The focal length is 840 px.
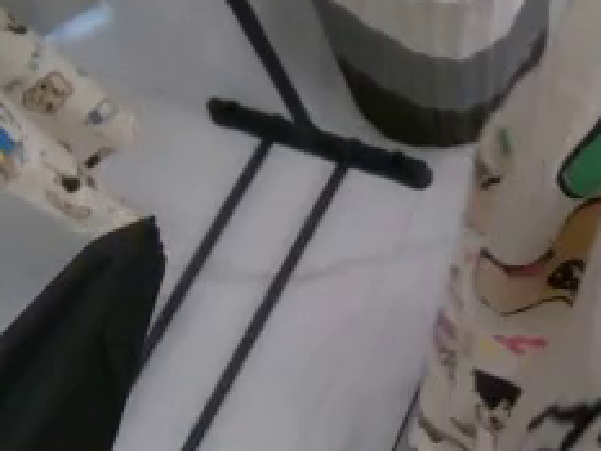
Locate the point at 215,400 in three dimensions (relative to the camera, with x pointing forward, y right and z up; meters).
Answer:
(1.205, -0.115, -0.251)

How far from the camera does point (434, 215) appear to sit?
1256 mm

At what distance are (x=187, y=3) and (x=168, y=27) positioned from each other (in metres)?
0.056

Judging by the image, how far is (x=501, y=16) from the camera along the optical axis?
0.960m

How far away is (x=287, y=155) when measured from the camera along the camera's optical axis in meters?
1.366

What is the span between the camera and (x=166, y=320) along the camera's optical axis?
128.1 centimetres

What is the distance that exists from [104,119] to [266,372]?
475mm

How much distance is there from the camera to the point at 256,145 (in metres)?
1.394

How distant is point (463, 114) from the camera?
1.169m

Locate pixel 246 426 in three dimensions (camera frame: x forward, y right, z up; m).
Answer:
(1.182, -0.071, -0.284)

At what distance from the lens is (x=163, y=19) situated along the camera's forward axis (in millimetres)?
1557

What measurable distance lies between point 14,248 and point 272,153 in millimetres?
453

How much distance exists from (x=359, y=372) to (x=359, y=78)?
417 mm

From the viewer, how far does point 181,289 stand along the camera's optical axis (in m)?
1.302

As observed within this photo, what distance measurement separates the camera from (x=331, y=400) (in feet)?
3.824

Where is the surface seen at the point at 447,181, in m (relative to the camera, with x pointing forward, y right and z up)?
(1.274, 0.231, 0.066)
